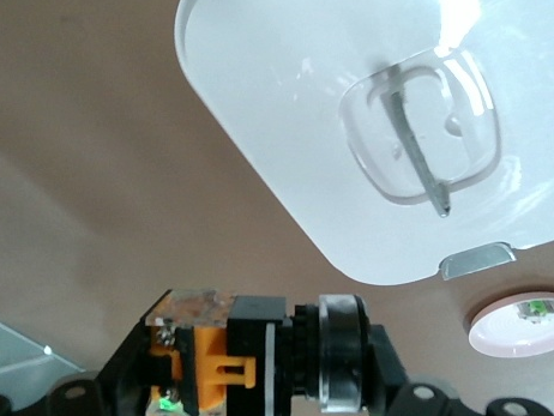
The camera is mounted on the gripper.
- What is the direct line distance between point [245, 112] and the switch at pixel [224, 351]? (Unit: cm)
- 20.1 cm.
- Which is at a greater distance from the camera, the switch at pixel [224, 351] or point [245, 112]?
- Point [245, 112].
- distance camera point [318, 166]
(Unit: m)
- 0.340 m.
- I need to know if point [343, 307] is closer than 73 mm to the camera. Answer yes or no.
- No.
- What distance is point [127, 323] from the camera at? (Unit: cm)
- 79.2 cm.
